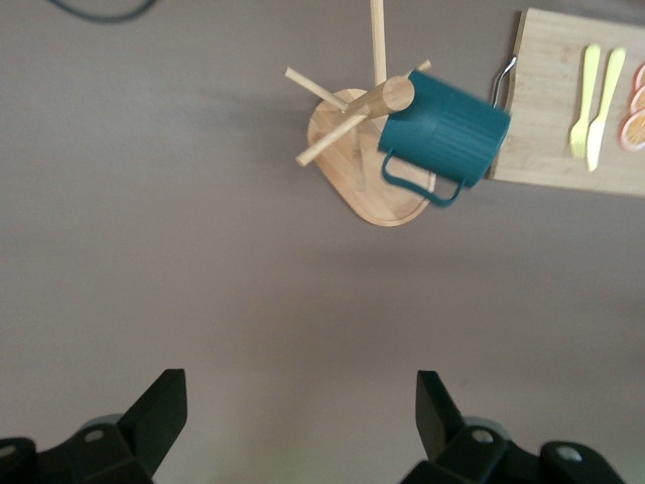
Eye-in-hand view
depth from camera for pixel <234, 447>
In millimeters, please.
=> 664 millimeters
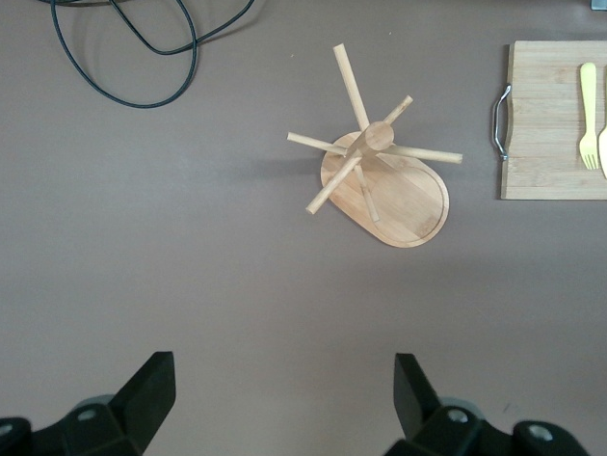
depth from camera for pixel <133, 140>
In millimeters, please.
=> 595 millimeters
